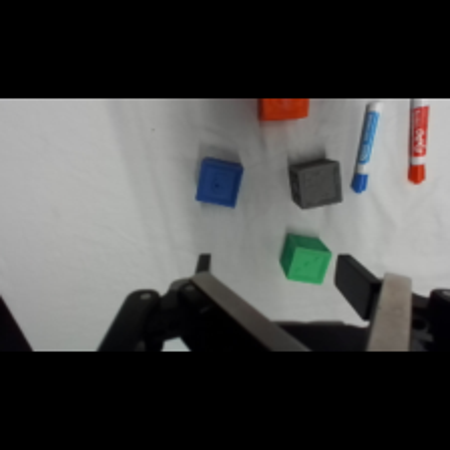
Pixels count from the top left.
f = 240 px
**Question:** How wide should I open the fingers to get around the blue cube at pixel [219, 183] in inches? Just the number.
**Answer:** 2.1

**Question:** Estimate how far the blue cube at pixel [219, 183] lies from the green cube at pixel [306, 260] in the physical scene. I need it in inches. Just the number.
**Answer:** 6.7

